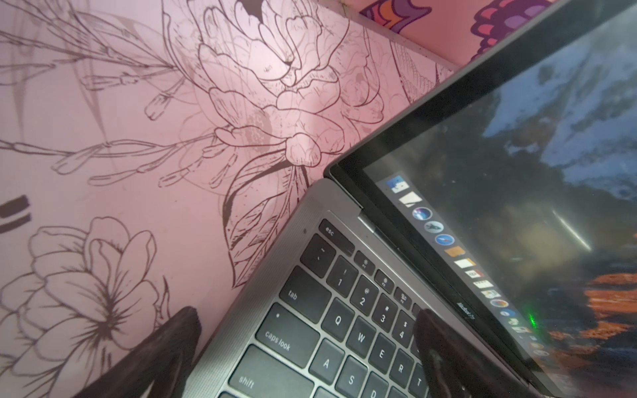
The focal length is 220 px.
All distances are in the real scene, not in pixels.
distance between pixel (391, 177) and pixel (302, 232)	2.1 inches
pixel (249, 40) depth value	4.6 inches
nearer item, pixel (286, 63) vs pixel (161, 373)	pixel (161, 373)
